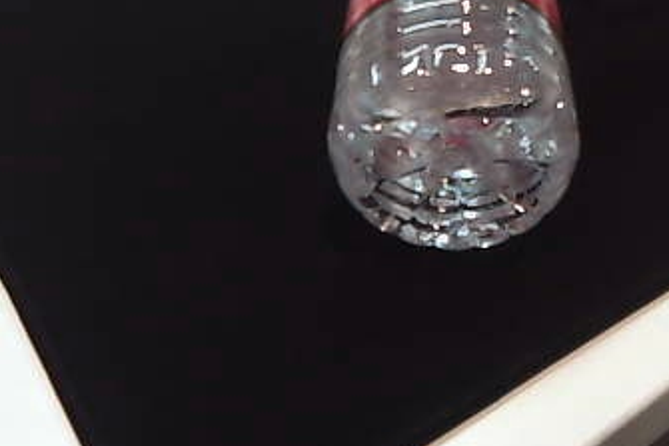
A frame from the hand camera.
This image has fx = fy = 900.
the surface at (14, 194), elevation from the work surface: 0.0 cm.
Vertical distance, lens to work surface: 18.9 cm.
